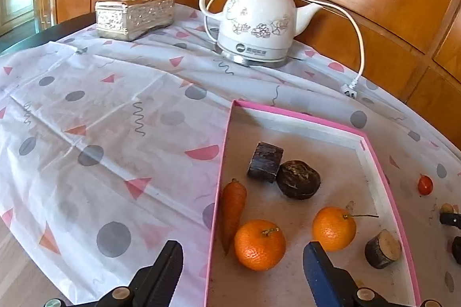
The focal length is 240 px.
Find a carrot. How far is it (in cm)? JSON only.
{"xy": [232, 210], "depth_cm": 20.1}
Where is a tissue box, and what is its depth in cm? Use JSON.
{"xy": [135, 14], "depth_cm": 39.5}
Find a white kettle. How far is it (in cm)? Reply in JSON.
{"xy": [258, 23], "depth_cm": 36.5}
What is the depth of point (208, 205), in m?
0.218
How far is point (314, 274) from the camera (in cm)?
9.1
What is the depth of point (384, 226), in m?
0.237
